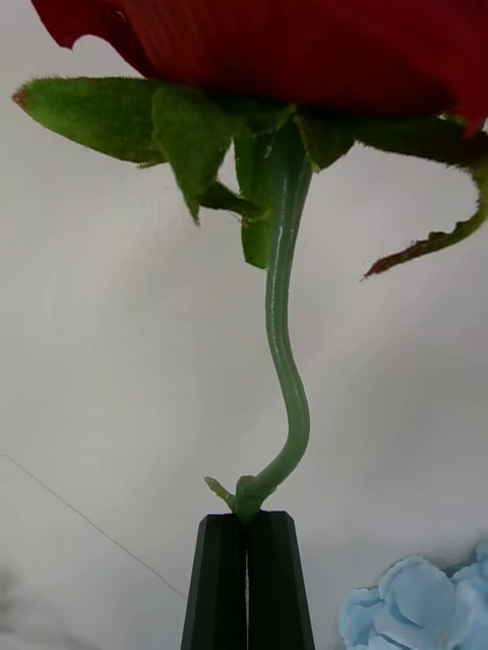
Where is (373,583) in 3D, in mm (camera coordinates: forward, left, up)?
(223, -76, -145)

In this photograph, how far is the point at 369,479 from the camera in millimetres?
206

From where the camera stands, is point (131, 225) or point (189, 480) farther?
point (189, 480)

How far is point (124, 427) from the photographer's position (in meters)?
0.207

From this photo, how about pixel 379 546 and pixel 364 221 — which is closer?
pixel 364 221

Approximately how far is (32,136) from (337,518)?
238mm

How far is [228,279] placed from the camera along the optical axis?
184 millimetres

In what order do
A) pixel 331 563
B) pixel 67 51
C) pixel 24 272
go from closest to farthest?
pixel 67 51 → pixel 24 272 → pixel 331 563

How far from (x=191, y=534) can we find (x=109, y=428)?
77 millimetres

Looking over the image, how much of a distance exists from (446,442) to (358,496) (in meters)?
0.053

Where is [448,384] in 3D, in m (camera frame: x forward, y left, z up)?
(0.190, -0.101, -0.028)

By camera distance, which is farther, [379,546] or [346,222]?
[379,546]

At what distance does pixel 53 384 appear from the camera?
20.3 cm

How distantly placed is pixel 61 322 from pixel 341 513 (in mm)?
175

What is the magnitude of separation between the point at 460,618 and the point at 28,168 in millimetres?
324

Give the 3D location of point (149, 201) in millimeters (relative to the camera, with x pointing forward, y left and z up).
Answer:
(177, 39, 55)

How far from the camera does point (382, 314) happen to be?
184 millimetres

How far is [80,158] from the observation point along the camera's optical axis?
0.174 metres

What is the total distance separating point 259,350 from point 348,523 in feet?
0.357

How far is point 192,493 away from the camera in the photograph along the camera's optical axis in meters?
0.215

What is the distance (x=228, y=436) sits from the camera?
0.671 ft

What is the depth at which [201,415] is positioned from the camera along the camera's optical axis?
20.2 centimetres

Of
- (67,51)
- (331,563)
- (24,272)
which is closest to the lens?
(67,51)
